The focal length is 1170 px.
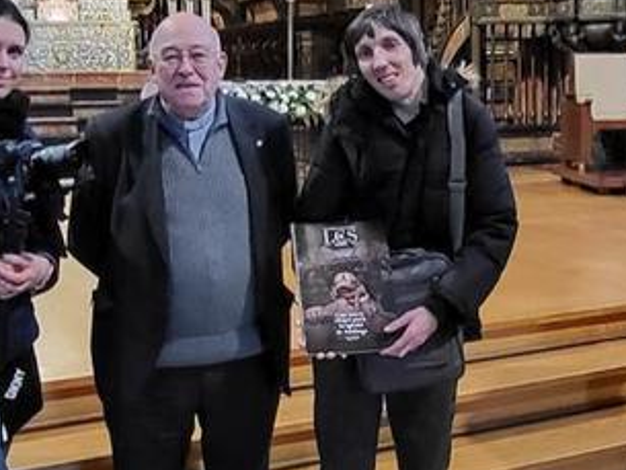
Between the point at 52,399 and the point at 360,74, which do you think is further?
the point at 52,399

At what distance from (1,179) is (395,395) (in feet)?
3.81

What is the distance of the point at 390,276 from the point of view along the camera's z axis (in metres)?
2.82

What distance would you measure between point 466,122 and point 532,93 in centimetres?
924

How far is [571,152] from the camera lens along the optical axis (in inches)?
408

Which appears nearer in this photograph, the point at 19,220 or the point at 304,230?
the point at 19,220

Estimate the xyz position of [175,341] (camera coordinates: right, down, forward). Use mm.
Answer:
(-334, 262, 2867)

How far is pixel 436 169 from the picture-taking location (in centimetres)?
286

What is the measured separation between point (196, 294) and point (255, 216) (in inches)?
9.5

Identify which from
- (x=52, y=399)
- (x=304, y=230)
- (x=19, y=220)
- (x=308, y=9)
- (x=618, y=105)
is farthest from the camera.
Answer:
(x=308, y=9)

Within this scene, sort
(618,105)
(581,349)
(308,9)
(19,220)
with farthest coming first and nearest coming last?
(308,9), (618,105), (581,349), (19,220)

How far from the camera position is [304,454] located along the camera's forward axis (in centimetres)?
410

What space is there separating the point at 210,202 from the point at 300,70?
14325mm

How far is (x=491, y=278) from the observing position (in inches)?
112

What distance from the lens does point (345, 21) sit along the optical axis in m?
15.6

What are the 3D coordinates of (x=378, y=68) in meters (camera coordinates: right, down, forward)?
(0.16, -0.39, 2.77)

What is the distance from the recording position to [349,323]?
2.79m

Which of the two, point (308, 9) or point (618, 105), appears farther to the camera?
point (308, 9)

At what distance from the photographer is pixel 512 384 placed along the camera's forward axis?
4.45 m

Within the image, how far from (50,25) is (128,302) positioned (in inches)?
425

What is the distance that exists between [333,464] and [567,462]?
59.0 inches

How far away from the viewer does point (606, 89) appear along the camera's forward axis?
404 inches

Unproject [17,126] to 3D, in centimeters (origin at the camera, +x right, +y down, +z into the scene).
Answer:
(-64, -23, 257)
